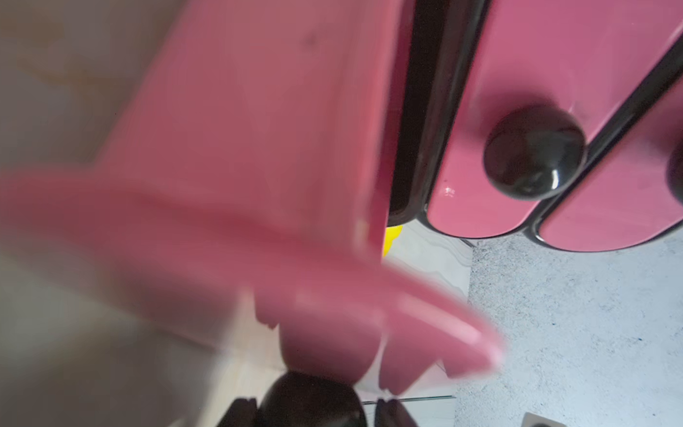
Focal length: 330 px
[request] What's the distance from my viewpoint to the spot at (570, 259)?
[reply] 22.6 inches
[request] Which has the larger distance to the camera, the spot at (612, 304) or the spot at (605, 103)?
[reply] the spot at (612, 304)
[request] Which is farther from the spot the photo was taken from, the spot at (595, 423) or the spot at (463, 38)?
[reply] the spot at (595, 423)
